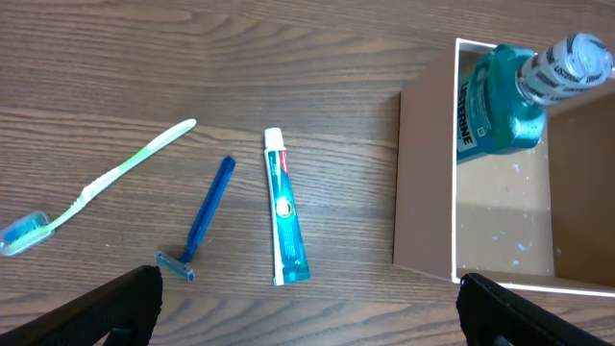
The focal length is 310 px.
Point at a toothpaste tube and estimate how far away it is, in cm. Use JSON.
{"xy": [291, 268], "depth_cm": 28.5}
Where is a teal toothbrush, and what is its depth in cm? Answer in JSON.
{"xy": [31, 230], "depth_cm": 25.9}
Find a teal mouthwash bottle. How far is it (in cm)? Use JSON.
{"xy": [520, 82], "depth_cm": 19.4}
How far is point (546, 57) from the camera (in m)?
0.176
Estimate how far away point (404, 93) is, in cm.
33.5
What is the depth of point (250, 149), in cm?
30.8
